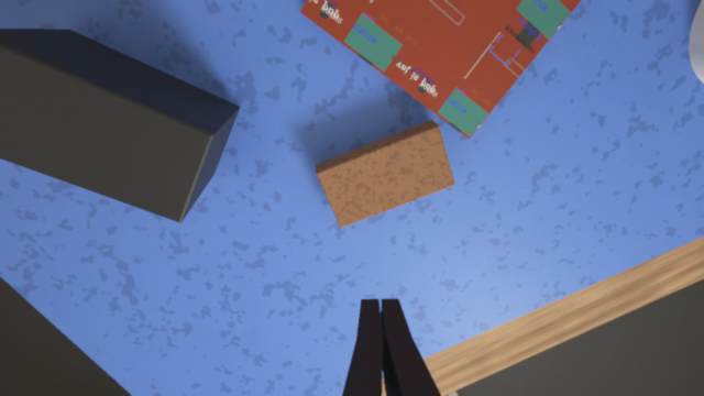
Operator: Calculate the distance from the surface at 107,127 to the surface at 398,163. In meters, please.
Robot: ~0.16 meters
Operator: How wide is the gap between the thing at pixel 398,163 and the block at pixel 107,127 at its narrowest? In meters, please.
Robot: ~0.06 meters
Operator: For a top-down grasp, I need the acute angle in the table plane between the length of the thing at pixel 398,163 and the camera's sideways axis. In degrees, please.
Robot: ~20°
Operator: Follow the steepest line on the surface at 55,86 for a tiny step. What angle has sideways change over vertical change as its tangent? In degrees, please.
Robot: ~90°
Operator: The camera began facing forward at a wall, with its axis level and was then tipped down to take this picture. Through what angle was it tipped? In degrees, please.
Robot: ~66°
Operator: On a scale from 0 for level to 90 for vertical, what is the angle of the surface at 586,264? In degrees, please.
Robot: ~0°
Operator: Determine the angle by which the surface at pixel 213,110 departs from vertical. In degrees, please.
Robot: ~0°
